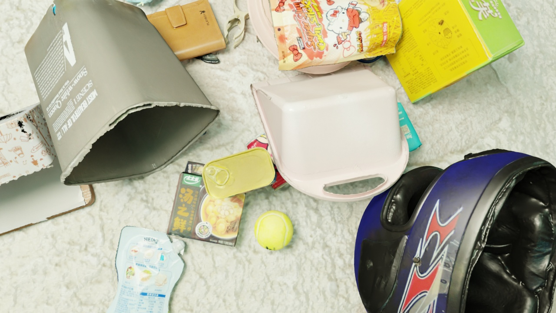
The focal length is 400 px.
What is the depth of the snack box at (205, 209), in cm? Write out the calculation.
Opposite edges: (202, 163), (187, 238)
Actual size: about 12.7 cm
Apparent size = sqrt((202 - 187)^2 + (238 - 163)^2) = 76 px
Distance from the camera = focal length * actual size / apparent size = 400 * 12.7 / 76 = 66.8 cm
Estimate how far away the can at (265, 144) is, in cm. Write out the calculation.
Opposite edges: (257, 136), (281, 188)
Actual size: about 9.7 cm
Apparent size = sqrt((281 - 257)^2 + (188 - 136)^2) = 57 px
Distance from the camera = focal length * actual size / apparent size = 400 * 9.7 / 57 = 68.1 cm
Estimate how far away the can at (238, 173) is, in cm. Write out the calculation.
Opposite edges: (204, 184), (272, 163)
Actual size: about 10.8 cm
Apparent size = sqrt((272 - 204)^2 + (184 - 163)^2) = 71 px
Distance from the camera = focal length * actual size / apparent size = 400 * 10.8 / 71 = 60.8 cm
